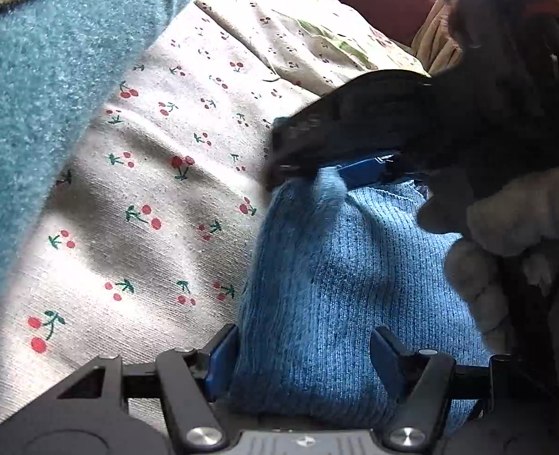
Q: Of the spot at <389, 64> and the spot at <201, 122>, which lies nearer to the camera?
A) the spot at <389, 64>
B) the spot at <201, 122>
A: B) the spot at <201, 122>
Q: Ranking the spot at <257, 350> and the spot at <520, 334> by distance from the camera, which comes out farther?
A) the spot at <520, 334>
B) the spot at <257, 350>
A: B) the spot at <257, 350>
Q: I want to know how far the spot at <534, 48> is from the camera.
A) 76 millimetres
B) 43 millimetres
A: A) 76 millimetres
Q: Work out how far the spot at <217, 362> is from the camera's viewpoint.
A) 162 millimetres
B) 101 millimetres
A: B) 101 millimetres
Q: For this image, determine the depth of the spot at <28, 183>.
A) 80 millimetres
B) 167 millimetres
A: A) 80 millimetres
